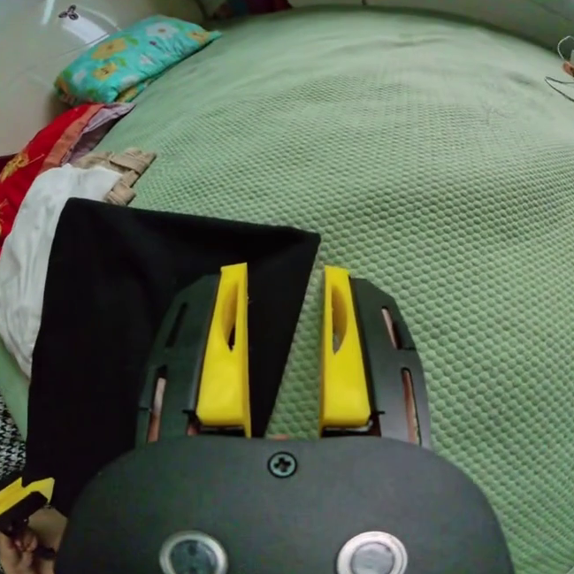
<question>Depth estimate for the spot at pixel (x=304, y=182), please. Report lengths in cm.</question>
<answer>Approx. 22.1 cm.</answer>
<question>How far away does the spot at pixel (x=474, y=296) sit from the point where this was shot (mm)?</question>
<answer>Approx. 146 mm.</answer>
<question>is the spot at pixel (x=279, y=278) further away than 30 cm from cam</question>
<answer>No.</answer>
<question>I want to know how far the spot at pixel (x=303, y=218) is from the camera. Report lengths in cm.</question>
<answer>Approx. 20.6 cm.</answer>
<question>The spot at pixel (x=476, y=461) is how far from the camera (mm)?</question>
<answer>Approx. 108 mm.</answer>
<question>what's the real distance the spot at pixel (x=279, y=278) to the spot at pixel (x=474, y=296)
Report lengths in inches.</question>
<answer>Approx. 5.7 in.</answer>
